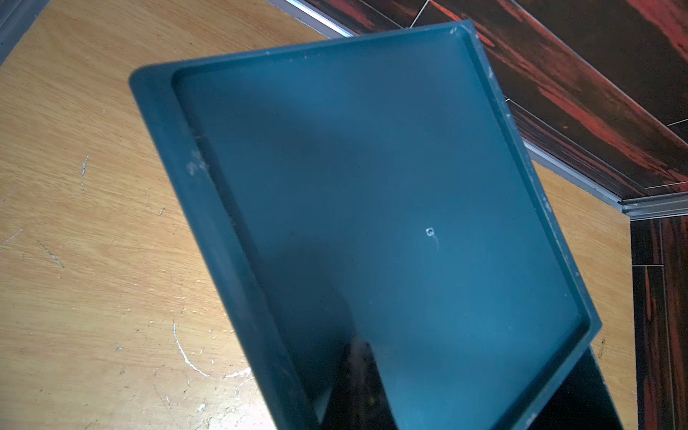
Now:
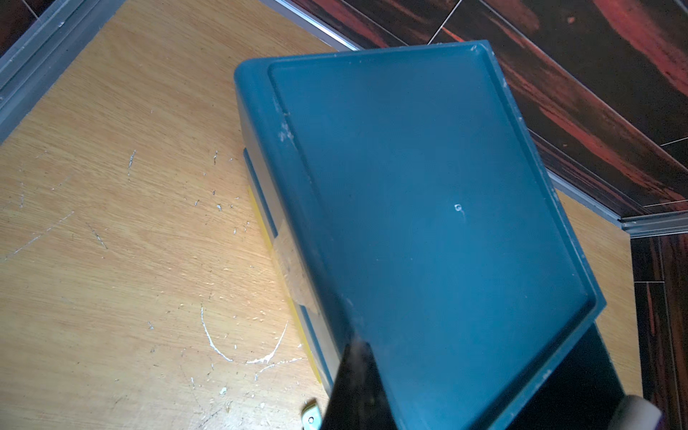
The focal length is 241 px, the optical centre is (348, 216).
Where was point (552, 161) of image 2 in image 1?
[550, 144]
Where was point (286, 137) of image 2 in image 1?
[198, 168]
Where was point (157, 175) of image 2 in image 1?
[115, 183]
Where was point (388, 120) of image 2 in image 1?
[342, 130]
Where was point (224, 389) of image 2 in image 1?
[202, 406]
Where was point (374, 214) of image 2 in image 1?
[323, 251]
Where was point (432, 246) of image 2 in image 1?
[397, 281]
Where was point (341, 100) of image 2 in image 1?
[279, 110]
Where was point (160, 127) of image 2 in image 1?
[116, 129]
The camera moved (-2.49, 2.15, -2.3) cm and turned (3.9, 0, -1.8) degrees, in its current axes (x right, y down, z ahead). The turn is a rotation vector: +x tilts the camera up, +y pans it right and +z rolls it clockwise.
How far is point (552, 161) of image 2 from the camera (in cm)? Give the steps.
Same point in image 1: (550, 144)
Lens distortion: small
Without the rotation = (550, 144) rotated by (-3.9, 0, 1.8) degrees = (548, 168)
Shift in y = 168 − 161 = 7 px, too small to triangulate
Depth ≈ 54.6 cm
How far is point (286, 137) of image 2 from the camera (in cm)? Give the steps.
Same point in image 1: (198, 168)
Lens distortion: small
Without the rotation = (198, 168) rotated by (-3.9, 0, 1.8) degrees = (201, 180)
Shift in x = 201 − 286 = -85 px
Pixels from centre = 201 − 348 = -147 px
Depth = (focal length × move right − pixels from centre × move ahead) / shift = (241 × (-2.49) − (-147) × (-2.3)) / (-85) = (-600.09 − 338.1) / (-85) = -938.19 / (-85) = 11.0 cm
